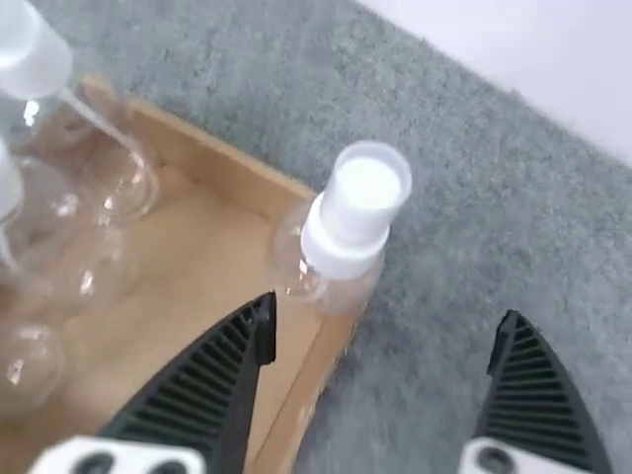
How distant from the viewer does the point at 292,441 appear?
18.9 centimetres

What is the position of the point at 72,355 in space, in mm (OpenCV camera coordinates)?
(-121, 57, 214)

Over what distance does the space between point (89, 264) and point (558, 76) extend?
295mm

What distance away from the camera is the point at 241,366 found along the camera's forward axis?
0.335 ft

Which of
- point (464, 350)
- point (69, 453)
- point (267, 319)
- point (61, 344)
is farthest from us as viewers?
point (464, 350)

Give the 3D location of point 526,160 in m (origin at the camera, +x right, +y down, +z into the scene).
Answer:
(0.138, -0.053, 0.307)

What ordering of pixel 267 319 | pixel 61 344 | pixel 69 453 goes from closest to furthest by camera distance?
pixel 69 453, pixel 267 319, pixel 61 344

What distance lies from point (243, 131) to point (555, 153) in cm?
21.5

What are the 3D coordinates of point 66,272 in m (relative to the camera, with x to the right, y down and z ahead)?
(-0.131, 0.017, 0.226)

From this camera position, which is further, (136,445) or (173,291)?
(173,291)

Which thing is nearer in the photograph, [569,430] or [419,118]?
[569,430]

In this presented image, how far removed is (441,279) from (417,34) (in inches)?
6.63

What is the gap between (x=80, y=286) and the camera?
0.225m

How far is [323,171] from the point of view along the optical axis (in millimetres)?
271

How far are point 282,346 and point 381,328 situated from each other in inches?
2.21

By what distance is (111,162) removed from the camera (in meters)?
0.246

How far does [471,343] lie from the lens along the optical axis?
26.0cm

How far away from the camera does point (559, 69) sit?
27.6cm

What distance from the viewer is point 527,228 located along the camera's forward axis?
29.1 centimetres

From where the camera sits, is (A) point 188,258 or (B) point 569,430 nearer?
(B) point 569,430

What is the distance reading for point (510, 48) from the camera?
28.0 centimetres

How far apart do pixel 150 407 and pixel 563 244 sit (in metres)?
0.282

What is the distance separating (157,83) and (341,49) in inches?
4.76
